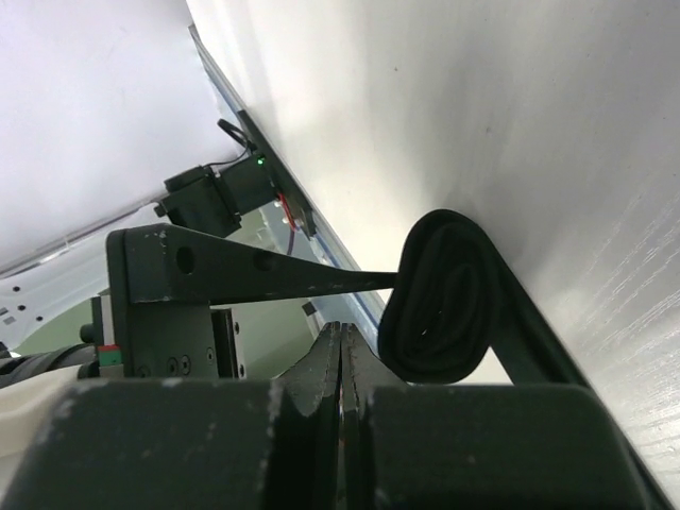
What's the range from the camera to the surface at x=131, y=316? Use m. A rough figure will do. Estimated at 0.11 m.
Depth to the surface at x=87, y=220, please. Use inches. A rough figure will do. The surface at x=87, y=220 sits about 30 in away.
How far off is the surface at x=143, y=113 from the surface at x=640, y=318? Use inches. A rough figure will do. 29 in
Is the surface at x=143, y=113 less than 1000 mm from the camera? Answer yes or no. yes
